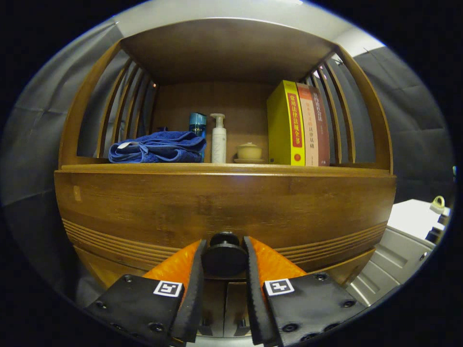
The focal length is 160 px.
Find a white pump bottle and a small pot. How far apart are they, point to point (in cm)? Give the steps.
White pump bottle: pixel (218, 139), depth ~ 46.3 cm
Small pot: pixel (248, 151), depth ~ 42.7 cm
Gap in the image plane ~ 9.8 cm
Depth gap = 46.3 - 42.7 = 3.6 cm
Straight-line distance = sqrt(gap in the image plane**2 + depth gap**2) = sqrt(9.8**2 + 3.6**2) = 10.4 cm
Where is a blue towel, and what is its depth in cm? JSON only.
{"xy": [167, 146], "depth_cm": 24.2}
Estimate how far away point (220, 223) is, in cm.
14.3
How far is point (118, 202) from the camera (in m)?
0.140
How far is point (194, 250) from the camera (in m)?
0.123
